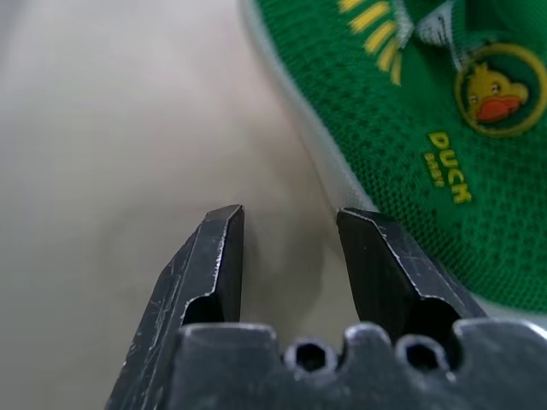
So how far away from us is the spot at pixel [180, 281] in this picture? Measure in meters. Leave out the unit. 0.065
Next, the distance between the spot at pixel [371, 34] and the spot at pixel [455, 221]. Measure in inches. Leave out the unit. 2.3
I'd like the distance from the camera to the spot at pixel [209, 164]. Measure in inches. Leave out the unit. 4.5
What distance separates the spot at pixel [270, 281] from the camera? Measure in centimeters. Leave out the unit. 10.7
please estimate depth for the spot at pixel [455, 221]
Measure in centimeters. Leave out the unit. 9.0
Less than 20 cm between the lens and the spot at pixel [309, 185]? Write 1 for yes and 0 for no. 1
